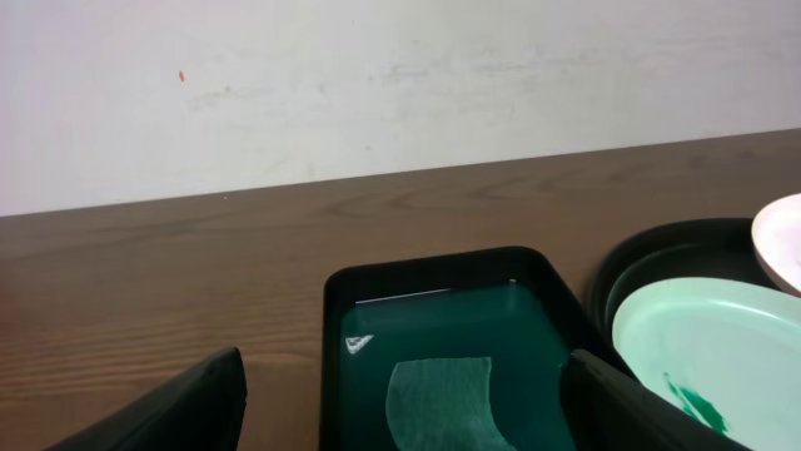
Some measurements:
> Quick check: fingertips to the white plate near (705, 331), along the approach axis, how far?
Something like 6.7 inches.
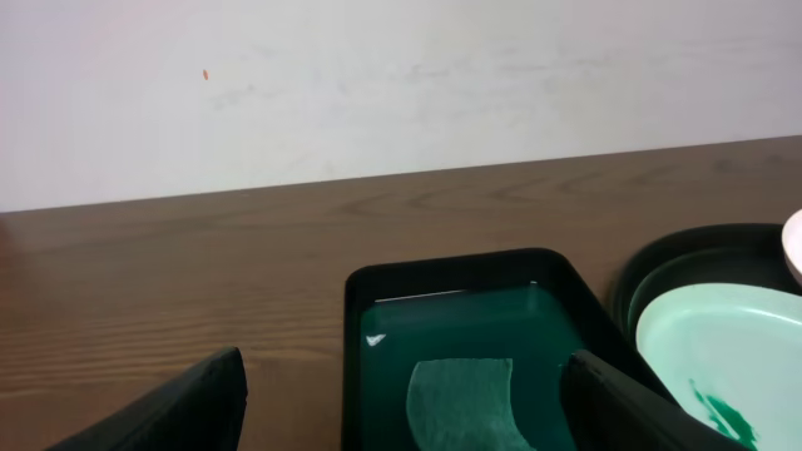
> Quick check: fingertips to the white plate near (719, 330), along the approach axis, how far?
Something like 6.7 inches.
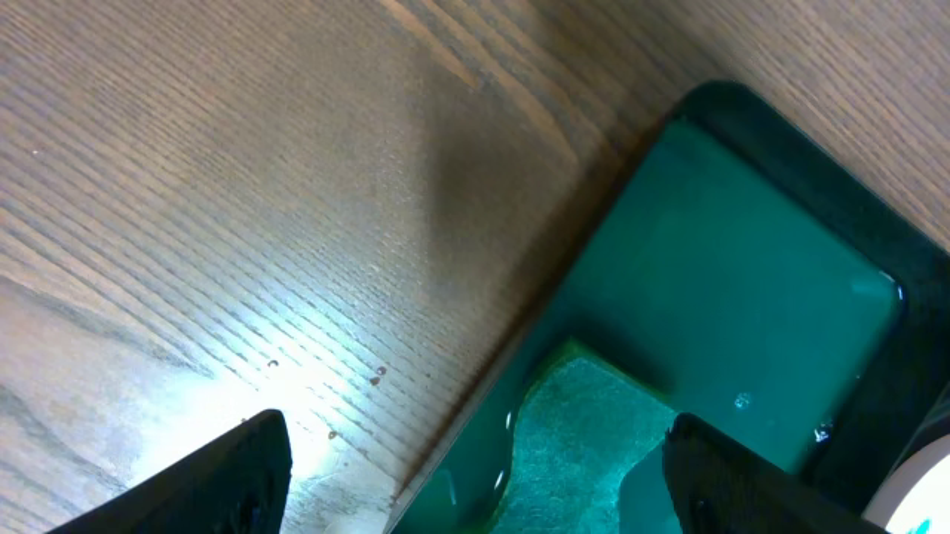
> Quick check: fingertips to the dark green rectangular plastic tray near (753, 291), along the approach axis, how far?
Something like 5.9 inches.
